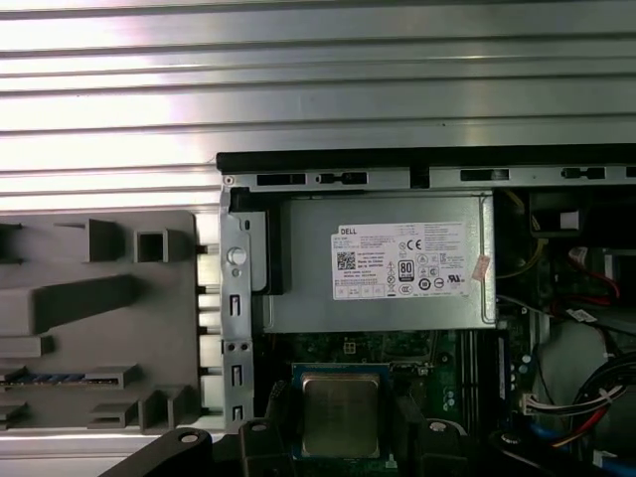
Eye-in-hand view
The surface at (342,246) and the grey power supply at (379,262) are 2 cm apart.
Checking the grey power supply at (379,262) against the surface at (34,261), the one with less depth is the grey power supply at (379,262).
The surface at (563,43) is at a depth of 38 cm.
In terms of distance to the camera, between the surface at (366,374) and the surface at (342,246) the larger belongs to the surface at (342,246).
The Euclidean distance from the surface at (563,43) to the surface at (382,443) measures 42 cm.
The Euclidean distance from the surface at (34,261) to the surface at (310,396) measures 36 cm.
